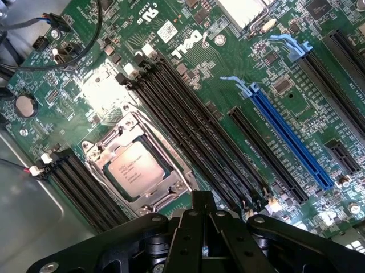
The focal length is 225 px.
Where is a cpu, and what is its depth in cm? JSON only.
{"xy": [135, 169], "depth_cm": 19.6}
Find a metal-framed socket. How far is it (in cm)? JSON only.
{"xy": [96, 154], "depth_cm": 20.3}
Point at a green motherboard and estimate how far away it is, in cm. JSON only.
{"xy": [240, 62], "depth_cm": 16.7}
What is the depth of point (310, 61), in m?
0.150
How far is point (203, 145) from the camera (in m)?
0.182
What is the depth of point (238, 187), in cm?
18.4
